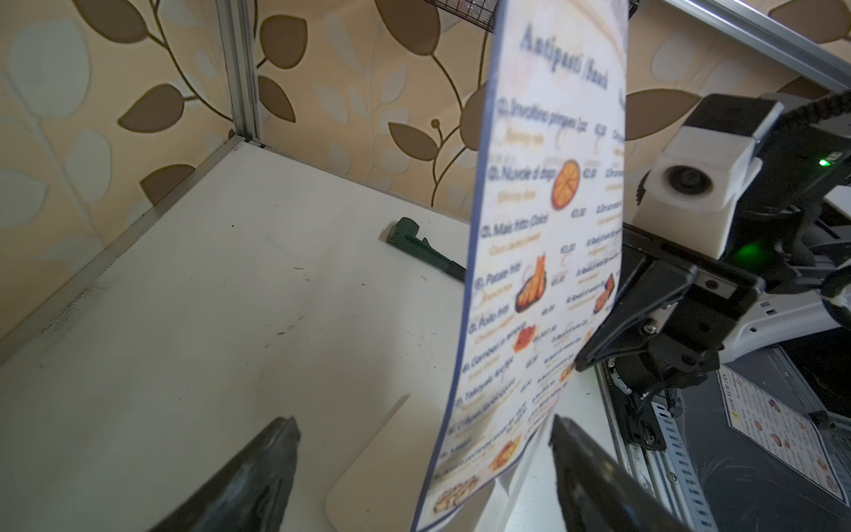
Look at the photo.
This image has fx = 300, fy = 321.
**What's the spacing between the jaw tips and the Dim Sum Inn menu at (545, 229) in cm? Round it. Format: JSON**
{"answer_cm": 7}

